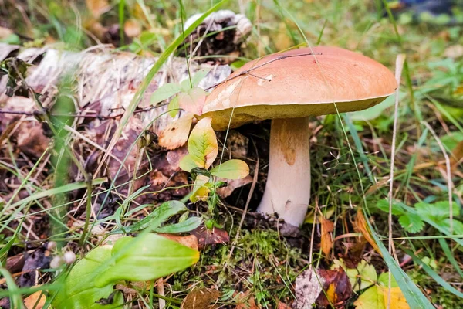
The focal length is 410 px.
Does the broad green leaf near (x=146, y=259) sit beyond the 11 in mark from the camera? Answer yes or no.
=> No.
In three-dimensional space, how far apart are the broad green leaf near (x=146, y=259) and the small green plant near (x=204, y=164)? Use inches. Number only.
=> 3.7
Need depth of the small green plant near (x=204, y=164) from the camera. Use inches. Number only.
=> 11.4
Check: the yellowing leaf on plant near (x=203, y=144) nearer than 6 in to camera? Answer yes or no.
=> No.
